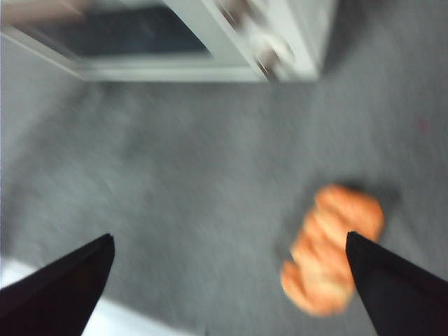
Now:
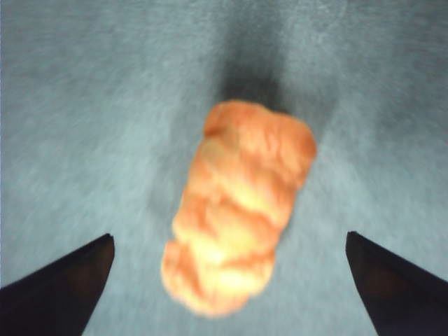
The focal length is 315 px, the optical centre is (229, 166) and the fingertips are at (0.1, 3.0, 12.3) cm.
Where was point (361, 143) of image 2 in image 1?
[417, 221]
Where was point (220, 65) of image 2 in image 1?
[330, 174]
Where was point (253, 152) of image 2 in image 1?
[343, 212]
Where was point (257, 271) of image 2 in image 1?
[344, 287]
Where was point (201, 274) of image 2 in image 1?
[305, 284]
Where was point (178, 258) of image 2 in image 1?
[291, 274]
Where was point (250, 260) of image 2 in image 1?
[339, 278]
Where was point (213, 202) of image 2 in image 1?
[318, 239]
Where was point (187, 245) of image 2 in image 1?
[298, 266]
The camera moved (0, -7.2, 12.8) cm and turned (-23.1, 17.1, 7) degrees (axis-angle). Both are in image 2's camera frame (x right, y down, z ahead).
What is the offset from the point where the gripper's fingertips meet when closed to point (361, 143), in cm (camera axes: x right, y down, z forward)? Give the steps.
Same point in image 1: (417, 221)
Lens distortion: small
Without the rotation = (417, 221) rotated by (23.1, -17.1, -7) degrees = (305, 77)
Parallax in y = 77 - 143 = -66 px
Pixels from centre = 77 - 166 = -89 px
Depth = (focal length × move down - pixels from centre × move ahead) / parallax = (315 × (-7.2) - (-89) × 12.8) / (-66) = (-2268 - (-1139.2)) / (-66) = -1128.8 / (-66) = 17.1 cm
Right of the camera = (x - centre x) × depth / focal length = (361 - 229) × 17.1 / 315 = 7.2 cm
Down from the camera = (y - centre y) × depth / focal length = (143 - 166) × 17.1 / 315 = -1.2 cm
Offset = (right, down, depth) - fingertips = (7.2, -1.2, 17.1) - (0.1, 3.0, 12.3) = (7.1, -4.2, 4.8) cm
Between the fingers? no
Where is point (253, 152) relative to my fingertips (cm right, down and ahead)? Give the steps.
Same point in image 1: (343, 212)
Lens distortion: small
Without the rotation = (343, 212) rotated by (23.1, -17.1, -7) degrees = (242, 75)
Parallax in y = 75 - 152 = -77 px
Pixels from centre = 75 - 166 = -91 px
Depth = (focal length × move down - pixels from centre × move ahead) / parallax = (315 × (-7.2) - (-91) × 12.8) / (-77) = (-2268 - (-1164.8)) / (-77) = -1103.2 / (-77) = 14.3 cm
Right of the camera = (x - centre x) × depth / focal length = (253 - 229) × 14.3 / 315 = 1.1 cm
Down from the camera = (y - centre y) × depth / focal length = (152 - 166) × 14.3 / 315 = -0.6 cm
Offset = (right, down, depth) - fingertips = (1.1, -0.6, 14.3) - (0.1, 3.0, 12.3) = (1.0, -3.6, 2.0) cm
Between the fingers? no
